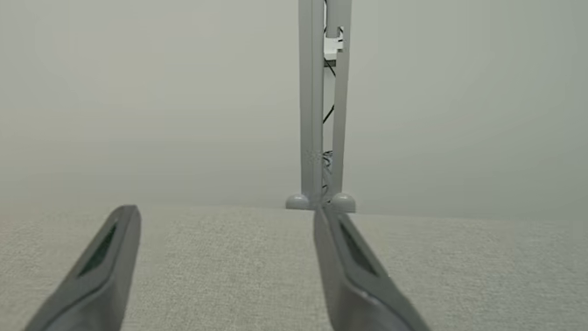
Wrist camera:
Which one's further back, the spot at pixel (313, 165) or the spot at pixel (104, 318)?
spot at pixel (313, 165)
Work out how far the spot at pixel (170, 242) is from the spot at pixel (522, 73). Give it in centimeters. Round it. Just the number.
53
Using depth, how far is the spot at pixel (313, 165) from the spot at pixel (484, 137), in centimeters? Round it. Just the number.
25
